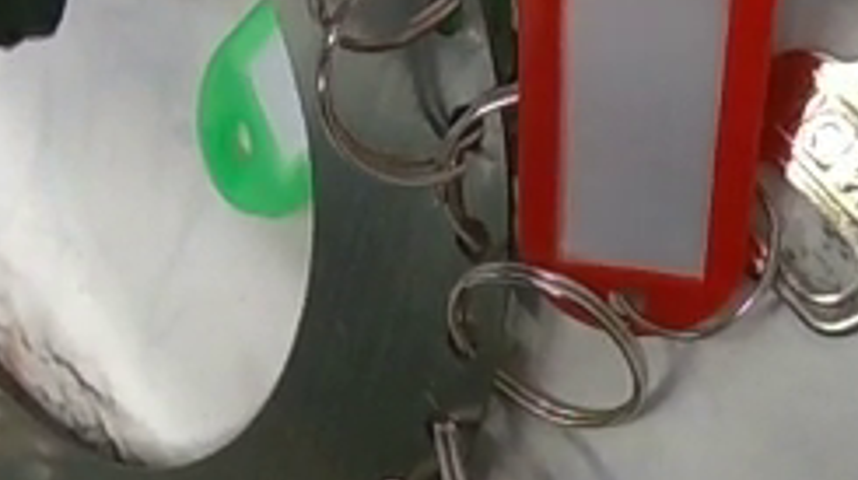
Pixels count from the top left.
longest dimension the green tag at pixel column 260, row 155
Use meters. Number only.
0.022
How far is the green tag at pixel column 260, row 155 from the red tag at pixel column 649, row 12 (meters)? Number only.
0.062
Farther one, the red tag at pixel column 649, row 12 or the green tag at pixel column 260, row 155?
green tag
